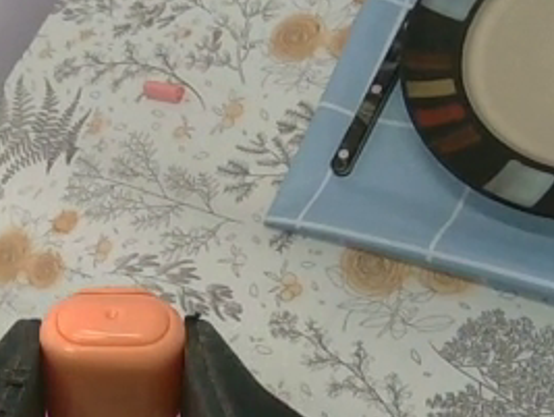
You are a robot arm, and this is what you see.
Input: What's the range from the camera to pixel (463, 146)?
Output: About 47.1 cm.
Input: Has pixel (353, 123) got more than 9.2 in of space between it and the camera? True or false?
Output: True.
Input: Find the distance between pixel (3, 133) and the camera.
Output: About 65.5 cm.
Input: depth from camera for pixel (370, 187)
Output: About 50.1 cm.
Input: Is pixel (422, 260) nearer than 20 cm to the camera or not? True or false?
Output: False.
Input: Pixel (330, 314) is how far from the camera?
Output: About 48.1 cm.
